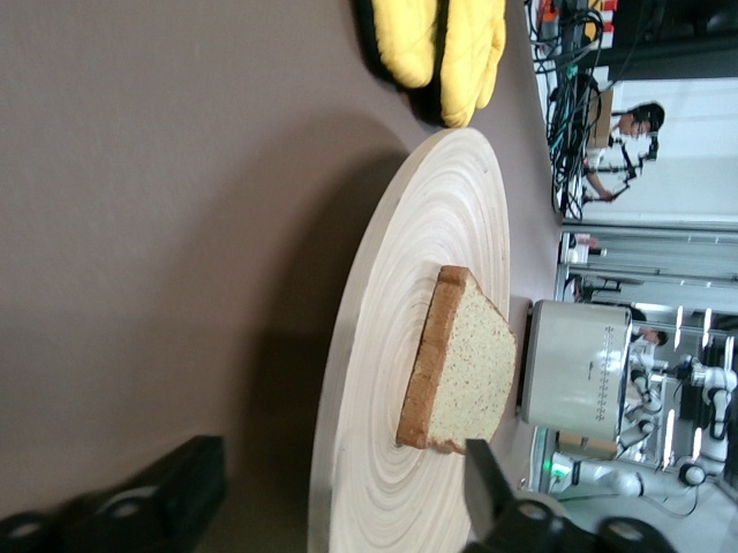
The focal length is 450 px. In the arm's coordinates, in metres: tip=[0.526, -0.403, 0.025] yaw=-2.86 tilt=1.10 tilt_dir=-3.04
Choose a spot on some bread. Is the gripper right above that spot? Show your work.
Bread: at (459, 385)
Going straight down, the gripper lands at: (279, 430)
Gap right in the image ≈ 0.135 m
Gap up in the image ≈ -0.036 m, after correcting for the viewing angle (in raw pixels, the point is above the landing spot)
Image right, in the arm's axes = (cos(yaw), sin(yaw)) = (cos(-2.86), sin(-2.86)) = (-0.961, -0.278)
Image up, in the arm's axes = (-sin(yaw), cos(yaw)) = (0.278, -0.961)
Move = gap right × image right + gap up × image up = 0.135 × (-0.961, -0.278) + (-0.036) × (0.278, -0.961) = (-0.140, -0.003) m
Goal = tip + move = (0.526, -0.403) + (-0.140, -0.003) = (0.386, -0.406) m
Length of the move = √((-0.140)² + (-0.003)²) = 0.140 m
Lined up (within 0.02 m)? 0.140 ≥ 0.02, so no
